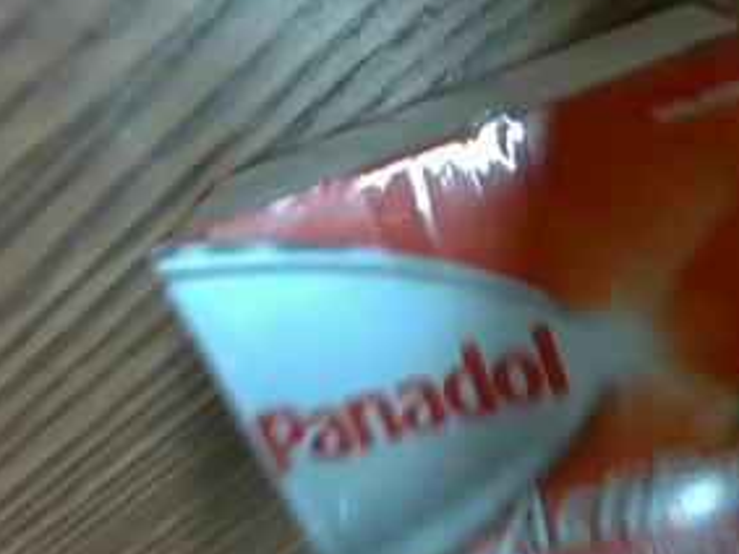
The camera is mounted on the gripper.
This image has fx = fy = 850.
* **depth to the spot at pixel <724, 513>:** 9.8 cm.
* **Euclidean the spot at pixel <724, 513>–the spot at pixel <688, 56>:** 5.4 cm.
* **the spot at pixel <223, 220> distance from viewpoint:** 9.8 cm.
